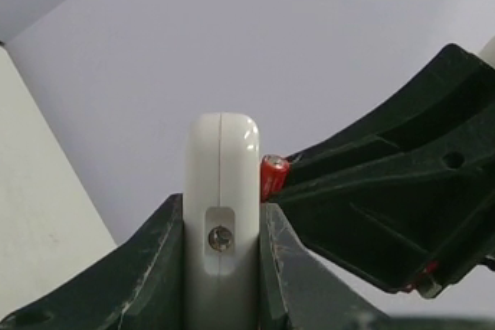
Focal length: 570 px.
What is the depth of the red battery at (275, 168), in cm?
22.2
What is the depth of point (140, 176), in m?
0.904
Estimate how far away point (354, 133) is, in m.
0.240
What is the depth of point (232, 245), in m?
0.107
